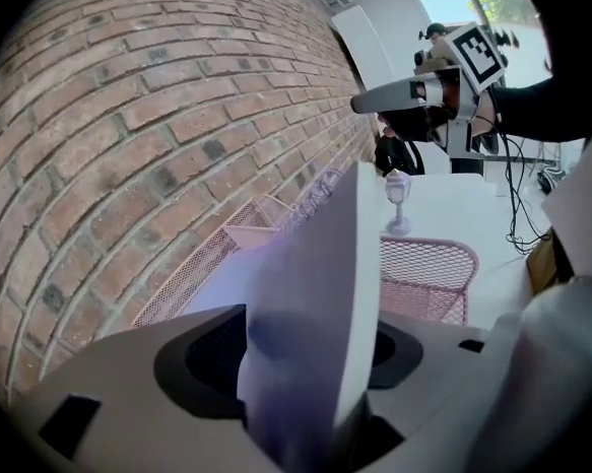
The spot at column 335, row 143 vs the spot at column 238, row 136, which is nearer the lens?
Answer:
spot at column 238, row 136
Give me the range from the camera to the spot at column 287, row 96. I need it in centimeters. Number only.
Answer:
36.1
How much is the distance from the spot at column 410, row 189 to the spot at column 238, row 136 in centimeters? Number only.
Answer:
63.6
